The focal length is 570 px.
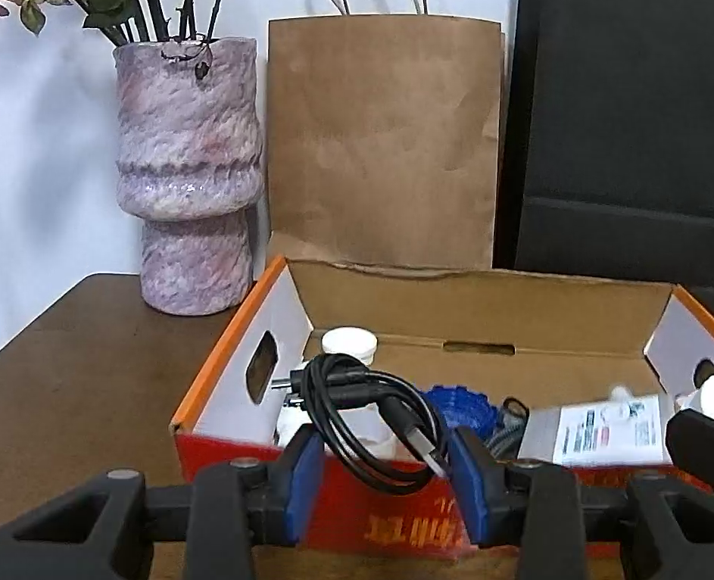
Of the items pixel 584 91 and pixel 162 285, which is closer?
pixel 584 91

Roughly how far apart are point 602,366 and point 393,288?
0.609ft

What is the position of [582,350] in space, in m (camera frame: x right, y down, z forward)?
(0.191, 0.052, 0.452)

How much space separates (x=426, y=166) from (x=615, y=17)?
0.203 metres

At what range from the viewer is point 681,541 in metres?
0.066

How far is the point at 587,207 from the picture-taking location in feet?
1.400

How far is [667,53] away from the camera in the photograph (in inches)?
14.70

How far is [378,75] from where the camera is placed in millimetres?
458

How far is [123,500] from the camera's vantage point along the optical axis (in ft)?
0.276

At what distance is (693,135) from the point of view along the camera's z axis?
0.393 m

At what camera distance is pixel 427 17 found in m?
0.437

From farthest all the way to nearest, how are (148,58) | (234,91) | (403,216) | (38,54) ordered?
1. (38,54)
2. (403,216)
3. (234,91)
4. (148,58)

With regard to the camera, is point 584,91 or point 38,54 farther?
point 38,54

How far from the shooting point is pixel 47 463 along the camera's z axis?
31.0 cm

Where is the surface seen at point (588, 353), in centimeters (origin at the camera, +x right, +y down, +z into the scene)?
(19.7, 5.4, 45.2)

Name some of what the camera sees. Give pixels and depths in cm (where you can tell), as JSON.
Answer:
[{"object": "dark wooden table", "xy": [12, 400], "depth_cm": 36.6}, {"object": "small white jar", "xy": [348, 344]}, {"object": "black paper bag", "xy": [650, 119], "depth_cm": 39.5}, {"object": "white labelled carton", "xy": [610, 435], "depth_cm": 25.9}, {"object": "matte brown paper bag", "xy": [383, 143], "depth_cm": 47.2}, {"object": "coiled black USB cable", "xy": [372, 418]}]

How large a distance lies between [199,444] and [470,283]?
0.268 m

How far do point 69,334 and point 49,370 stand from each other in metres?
0.060
